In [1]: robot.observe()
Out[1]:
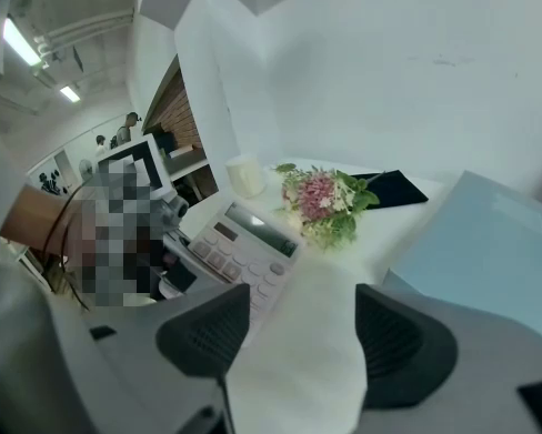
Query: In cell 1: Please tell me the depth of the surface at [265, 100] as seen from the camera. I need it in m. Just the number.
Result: 0.564
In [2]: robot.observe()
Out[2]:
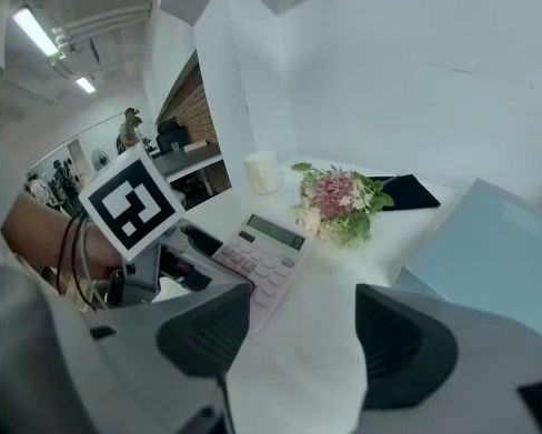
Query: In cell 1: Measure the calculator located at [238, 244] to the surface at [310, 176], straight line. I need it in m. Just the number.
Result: 0.136
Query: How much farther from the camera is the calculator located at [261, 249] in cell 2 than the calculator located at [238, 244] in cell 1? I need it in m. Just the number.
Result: 0.049
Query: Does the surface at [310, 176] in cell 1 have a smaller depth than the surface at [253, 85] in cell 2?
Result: yes
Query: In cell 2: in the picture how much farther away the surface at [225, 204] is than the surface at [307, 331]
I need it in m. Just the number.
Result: 0.265
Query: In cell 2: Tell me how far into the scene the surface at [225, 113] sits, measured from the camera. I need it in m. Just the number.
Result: 0.650
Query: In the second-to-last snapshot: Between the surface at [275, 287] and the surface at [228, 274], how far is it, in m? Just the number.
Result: 0.053
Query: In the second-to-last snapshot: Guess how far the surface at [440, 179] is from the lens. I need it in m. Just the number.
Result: 0.308
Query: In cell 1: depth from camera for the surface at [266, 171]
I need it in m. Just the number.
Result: 0.556
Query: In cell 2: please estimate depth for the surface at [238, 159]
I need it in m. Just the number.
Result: 0.774
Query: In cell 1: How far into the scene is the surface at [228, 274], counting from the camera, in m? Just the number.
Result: 0.171
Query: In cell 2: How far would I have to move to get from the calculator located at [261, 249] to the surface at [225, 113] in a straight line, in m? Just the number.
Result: 0.670
